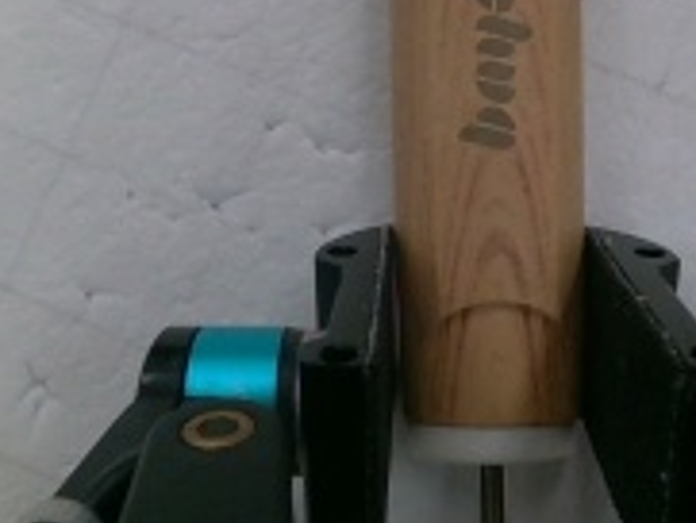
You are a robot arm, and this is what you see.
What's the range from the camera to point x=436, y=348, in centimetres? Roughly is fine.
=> 9 centimetres
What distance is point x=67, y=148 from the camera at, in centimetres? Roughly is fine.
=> 12 centimetres
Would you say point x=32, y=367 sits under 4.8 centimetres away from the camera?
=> No
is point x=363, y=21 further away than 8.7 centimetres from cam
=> Yes
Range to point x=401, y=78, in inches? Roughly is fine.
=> 4 inches
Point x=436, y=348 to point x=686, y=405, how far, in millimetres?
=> 27 millimetres
